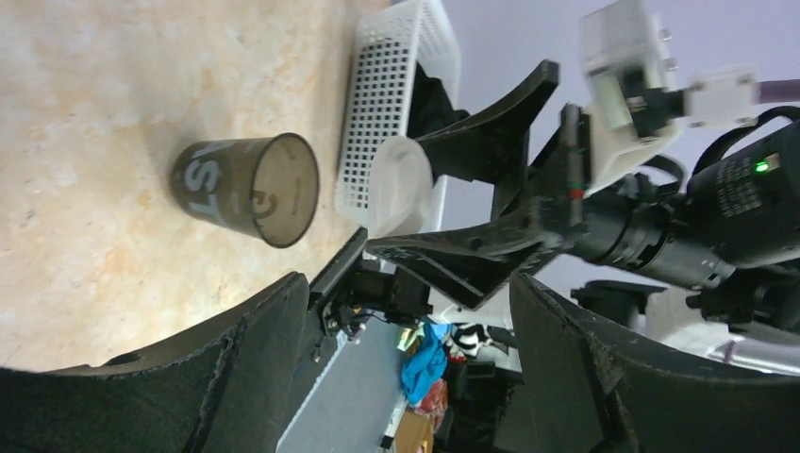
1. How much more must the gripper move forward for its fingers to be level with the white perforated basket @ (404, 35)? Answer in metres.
around 0.427m
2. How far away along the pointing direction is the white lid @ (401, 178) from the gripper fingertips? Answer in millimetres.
around 110mm
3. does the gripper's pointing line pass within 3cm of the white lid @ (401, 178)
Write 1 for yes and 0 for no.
0
